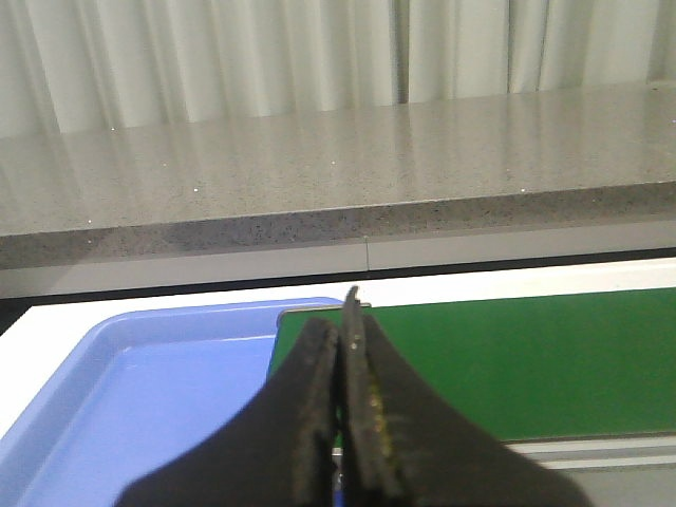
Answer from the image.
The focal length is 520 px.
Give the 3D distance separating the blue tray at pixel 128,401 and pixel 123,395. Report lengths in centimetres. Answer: 1.1 centimeters.
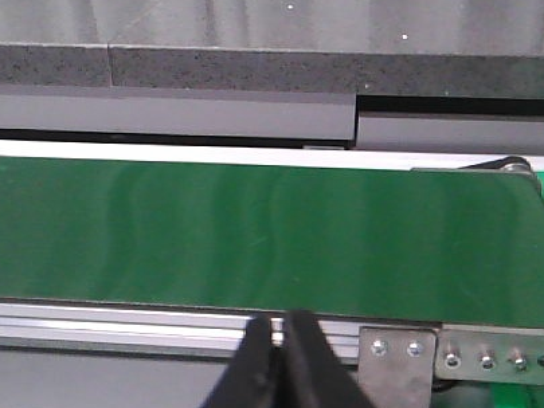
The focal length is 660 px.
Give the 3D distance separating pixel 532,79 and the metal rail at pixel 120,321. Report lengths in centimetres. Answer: 41.0 centimeters.
